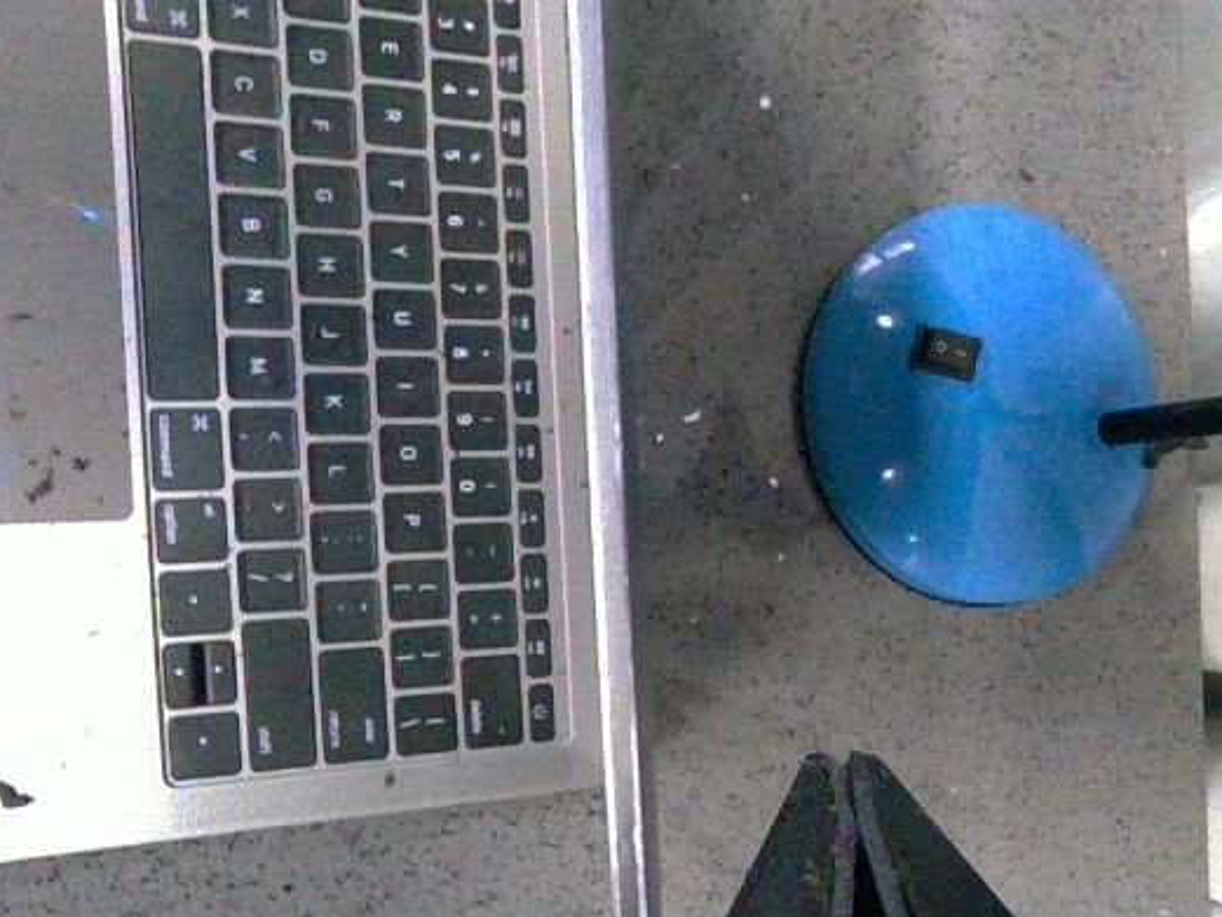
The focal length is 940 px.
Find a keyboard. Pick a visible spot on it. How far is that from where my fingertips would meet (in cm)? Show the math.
Where the fingertips would meet: at (815, 784), depth: about 10.0 cm
Keyboard: at (345, 352), depth: about 25.6 cm
Forward = object depth - fingertip depth = 25.6 - 10.0 = 15.6 cm
Right of the fingertips: about -11.7 cm
Down from the fingertips: about -8.4 cm
Straight-line distance = sqrt(forward^2 + right^2 + down^2) = sqrt(15.6^2 + (-11.7)^2 + (-8.4)^2) = 21.2 cm
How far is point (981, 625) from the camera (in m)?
0.334
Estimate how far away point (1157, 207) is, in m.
0.364
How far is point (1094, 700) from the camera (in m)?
0.351
